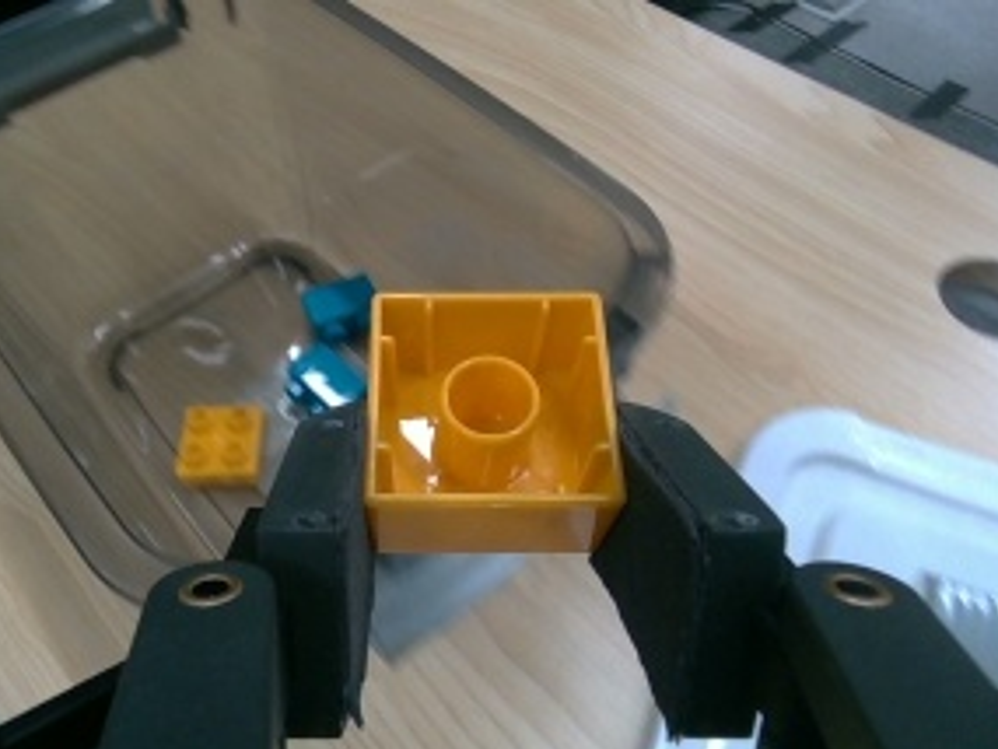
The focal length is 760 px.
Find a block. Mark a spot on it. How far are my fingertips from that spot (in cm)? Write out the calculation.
Where the fingertips would meet: pixel (485, 464), depth ≈ 11.2 cm
Block: pixel (218, 453), depth ≈ 30.1 cm
Forward = object depth − fingertip depth = 30.1 − 11.2 = 18.9 cm
Right of the fingertips ≈ -9.0 cm
Down from the fingertips ≈ 0.7 cm
Distance = √(forward² + right² + down²) = √(18.9² + (-9.0)² + 0.7²) = 20.9 cm
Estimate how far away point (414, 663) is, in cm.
26.8
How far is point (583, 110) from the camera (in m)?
0.426
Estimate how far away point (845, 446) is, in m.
0.294
